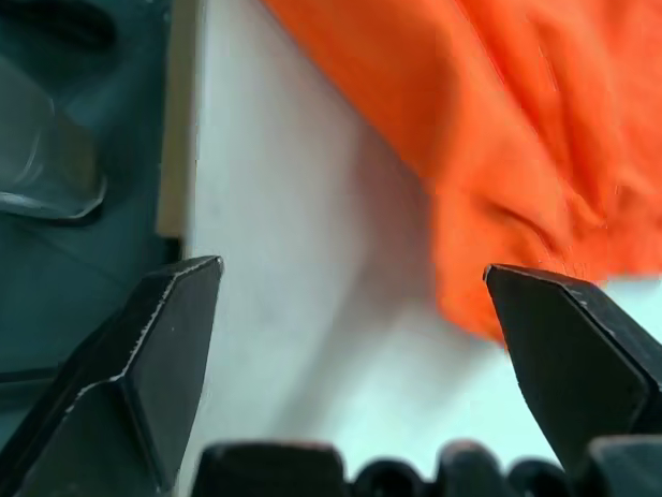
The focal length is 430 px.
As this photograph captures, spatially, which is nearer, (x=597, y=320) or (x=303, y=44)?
(x=597, y=320)

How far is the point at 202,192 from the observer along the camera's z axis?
0.469 ft

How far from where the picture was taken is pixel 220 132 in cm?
14.5

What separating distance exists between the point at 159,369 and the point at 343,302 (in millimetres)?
105

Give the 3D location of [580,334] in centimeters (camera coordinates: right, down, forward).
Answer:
(4.1, 1.4, 6.9)

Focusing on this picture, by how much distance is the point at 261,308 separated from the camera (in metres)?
0.154

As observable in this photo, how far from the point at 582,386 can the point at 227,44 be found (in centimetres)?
14.2

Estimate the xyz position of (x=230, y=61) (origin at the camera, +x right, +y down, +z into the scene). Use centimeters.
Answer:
(-3.5, -6.5, 14.5)

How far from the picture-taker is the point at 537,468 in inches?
2.23

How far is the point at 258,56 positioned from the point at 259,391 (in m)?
0.120

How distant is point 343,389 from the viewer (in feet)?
0.548

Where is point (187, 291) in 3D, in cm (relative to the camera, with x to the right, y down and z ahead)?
(-2.7, 0.8, 7.8)

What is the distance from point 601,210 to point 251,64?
0.147 metres

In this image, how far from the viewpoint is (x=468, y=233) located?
0.438 ft

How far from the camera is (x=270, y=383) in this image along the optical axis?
0.512 ft

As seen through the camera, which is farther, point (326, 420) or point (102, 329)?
point (326, 420)

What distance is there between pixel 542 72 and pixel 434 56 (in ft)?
0.173

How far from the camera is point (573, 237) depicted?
15.8 cm

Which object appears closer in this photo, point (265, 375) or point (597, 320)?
point (597, 320)

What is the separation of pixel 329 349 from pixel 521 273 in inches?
3.57

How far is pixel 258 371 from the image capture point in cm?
15.4
